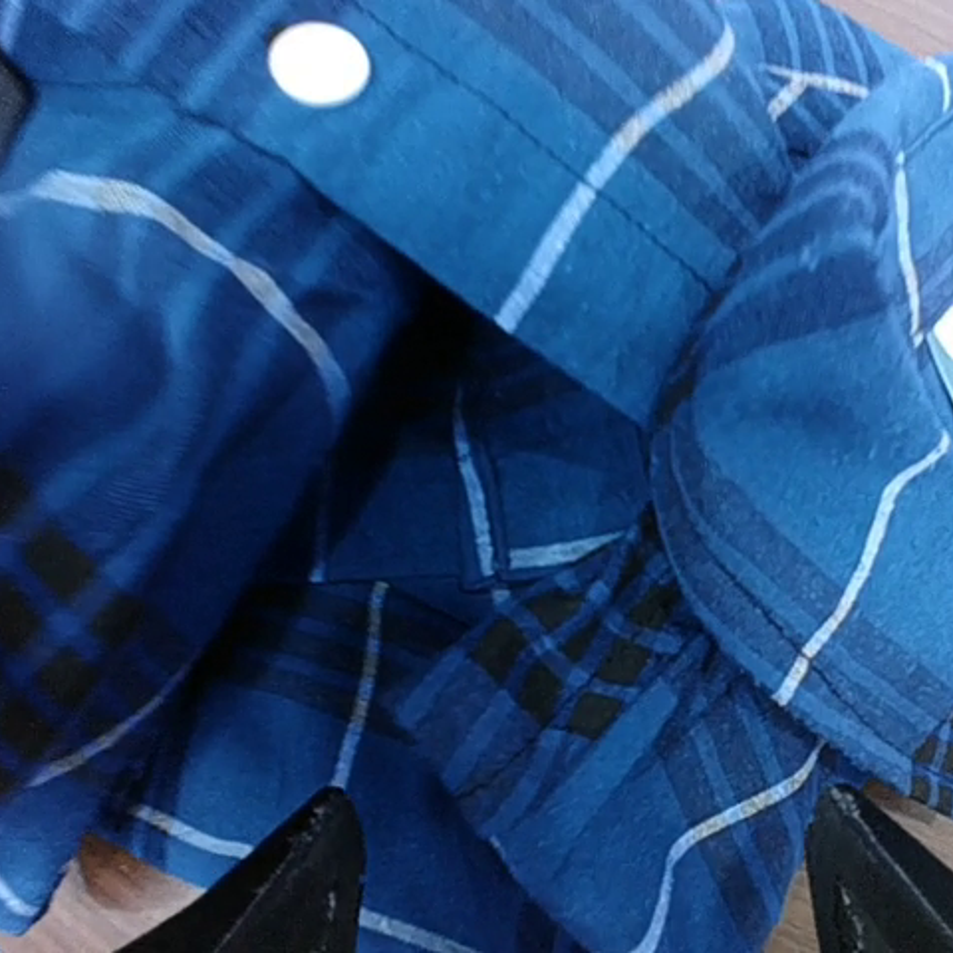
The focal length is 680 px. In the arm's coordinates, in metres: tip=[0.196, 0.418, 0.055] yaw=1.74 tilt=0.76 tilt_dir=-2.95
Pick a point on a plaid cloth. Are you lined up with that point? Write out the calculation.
Plaid cloth: pixel (586, 596)
Going straight down, the gripper lands at: (588, 820)
Offset right in the picture ≈ 0.000 m
Offset up in the picture ≈ 0.041 m
Picture right, in the arm's axes = (cos(yaw), sin(yaw)) = (cos(1.74), sin(1.74)) = (-0.168, 0.986)
Picture up, in the arm's axes = (-sin(yaw), cos(yaw)) = (-0.986, -0.168)
Move = offset right × picture right + offset up × picture up = 0.000 × (-0.168, 0.986) + 0.041 × (-0.986, -0.168) = (-0.040, -0.007) m
Target = tip + move = (0.196, 0.418) + (-0.040, -0.007) = (0.156, 0.411) m
Length of the move = √((-0.040)² + (-0.007)²) = 0.041 m
Lined up (within 0.02 m)? 0.041 ≥ 0.02, so no
